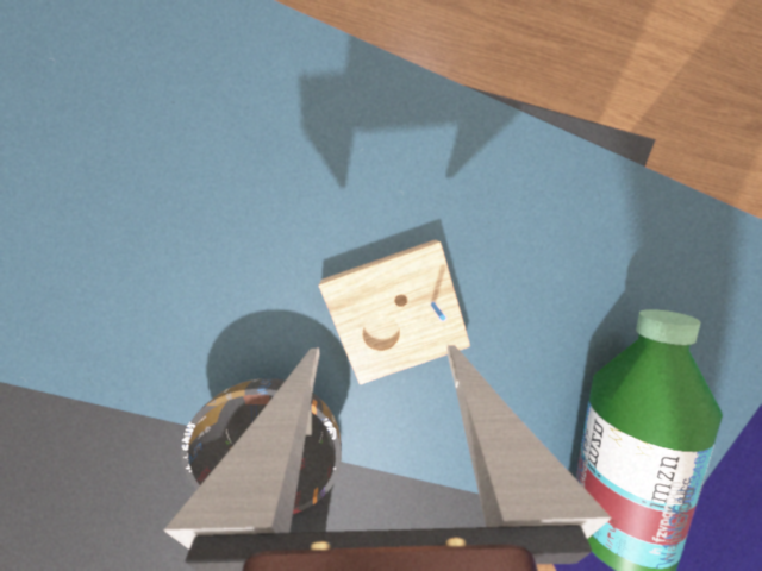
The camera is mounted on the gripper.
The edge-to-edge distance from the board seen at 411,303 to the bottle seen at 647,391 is 100 millimeters.
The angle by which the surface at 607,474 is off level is 71 deg.
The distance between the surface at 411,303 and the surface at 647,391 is 163 millimeters.
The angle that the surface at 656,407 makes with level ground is 49 deg.
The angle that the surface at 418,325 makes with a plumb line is 90 deg.
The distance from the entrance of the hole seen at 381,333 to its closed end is 7 millimeters.
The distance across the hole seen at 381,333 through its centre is 27 millimeters.
